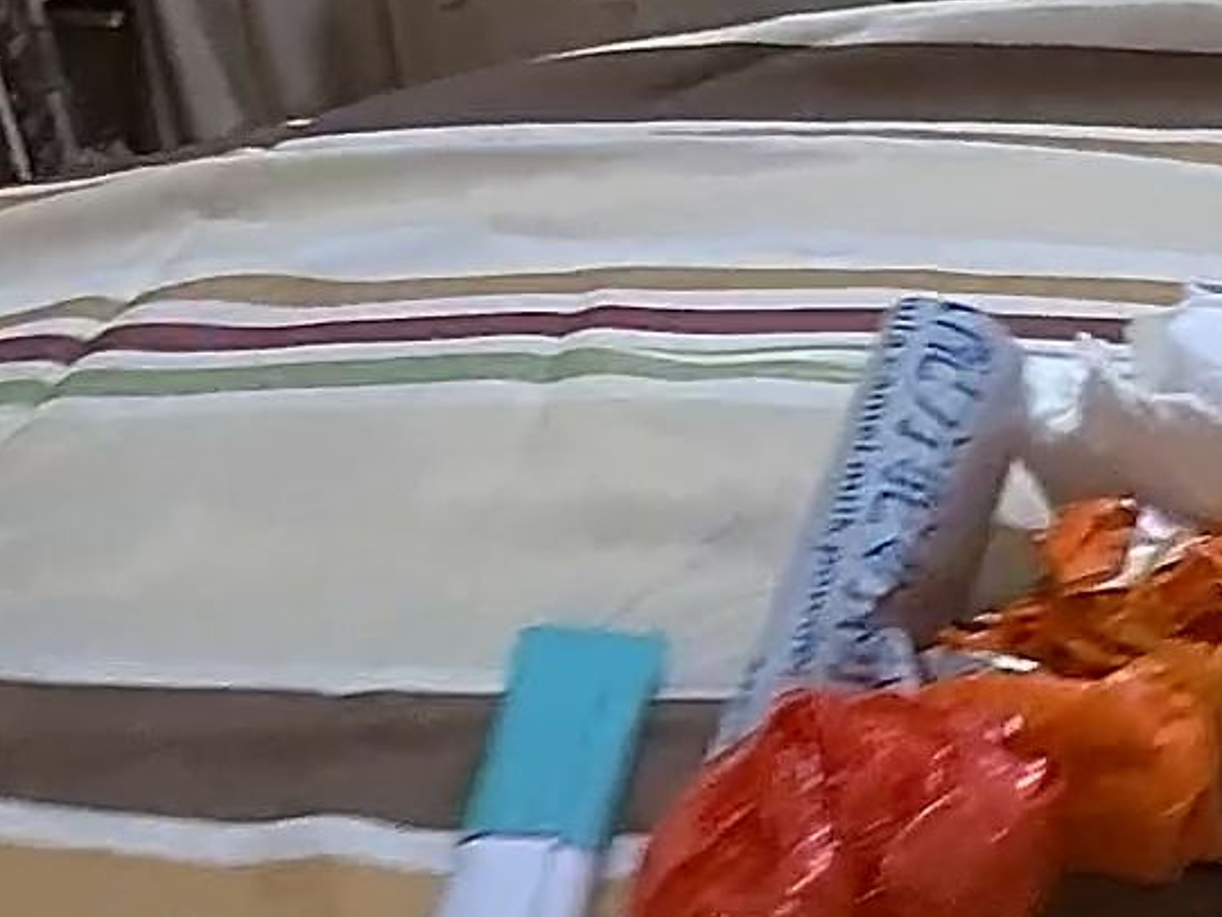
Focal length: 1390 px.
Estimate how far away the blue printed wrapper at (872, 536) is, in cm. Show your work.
Physical size ≈ 2.4 cm
Opposite edges: (812, 512), (966, 575)
Apparent size = √((966 − 812)² + (575 − 512)²) = 166 px
Distance = focal length × physical size / apparent size = 1390 × 2.4 / 166 = 20.1 cm
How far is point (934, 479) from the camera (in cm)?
19.4
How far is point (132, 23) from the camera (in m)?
1.64
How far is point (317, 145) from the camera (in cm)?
40.7
